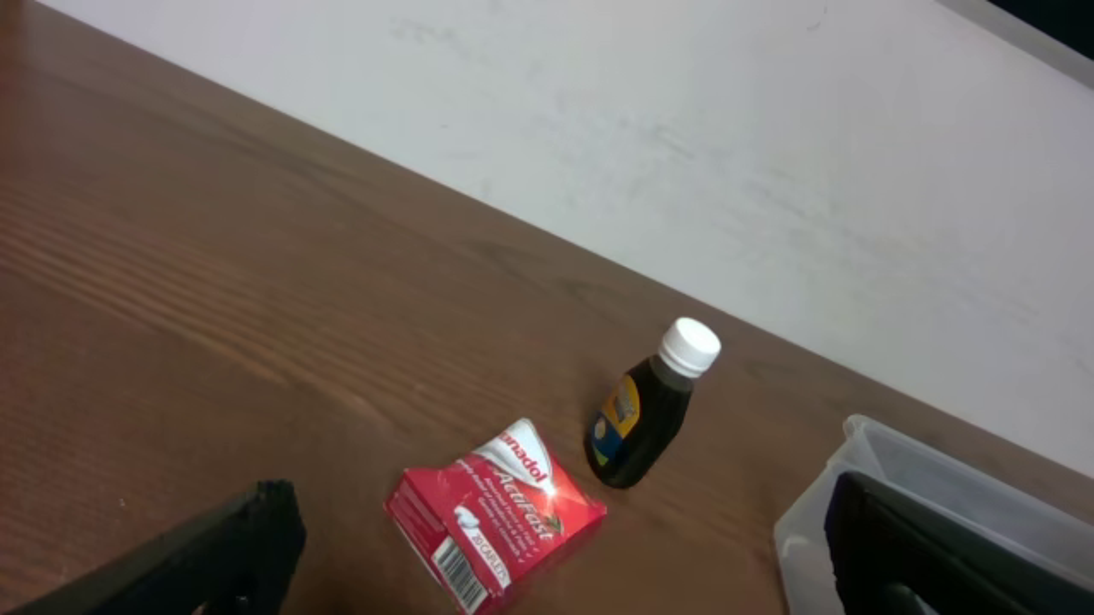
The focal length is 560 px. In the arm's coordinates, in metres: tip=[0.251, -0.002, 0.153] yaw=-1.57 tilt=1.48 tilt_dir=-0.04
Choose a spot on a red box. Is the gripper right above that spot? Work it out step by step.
Red box: pixel (496, 509)
Spot straight below the gripper: below the image
Error right in the image ≈ 0.034 m
Error up in the image ≈ 0.105 m
Image right, in the arm's axes = (cos(yaw), sin(yaw)) = (cos(-1.57), sin(-1.57)) = (0.001, -1.000)
Image up, in the arm's axes = (-sin(yaw), cos(yaw)) = (1.000, 0.001)
Move = error right × image right + error up × image up = 0.034 × (0.001, -1.000) + 0.105 × (1.000, 0.001) = (0.105, -0.034) m
Goal = tip + move = (0.251, -0.002) + (0.105, -0.034) = (0.356, -0.036) m
Length of the move = √(0.105² + (-0.034)²) = 0.110 m
Lined up (within 0.02 m)? 0.110 ≥ 0.02, so no
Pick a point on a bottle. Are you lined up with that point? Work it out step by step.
Bottle: pixel (650, 410)
Spot straight below the gripper: below the image
Error right in the image ≈ 0.109 m
Error up in the image ≈ 0.179 m
Image right, in the arm's axes = (cos(yaw), sin(yaw)) = (cos(-1.57), sin(-1.57)) = (0.001, -1.000)
Image up, in the arm's axes = (-sin(yaw), cos(yaw)) = (1.000, 0.001)
Move = error right × image right + error up × image up = 0.109 × (0.001, -1.000) + 0.179 × (1.000, 0.001) = (0.179, -0.109) m
Goal = tip + move = (0.251, -0.002) + (0.179, -0.109) = (0.430, -0.111) m
Length of the move = √(0.179² + (-0.109)²) = 0.210 m
Lined up (within 0.02 m)? 0.210 ≥ 0.02, so no
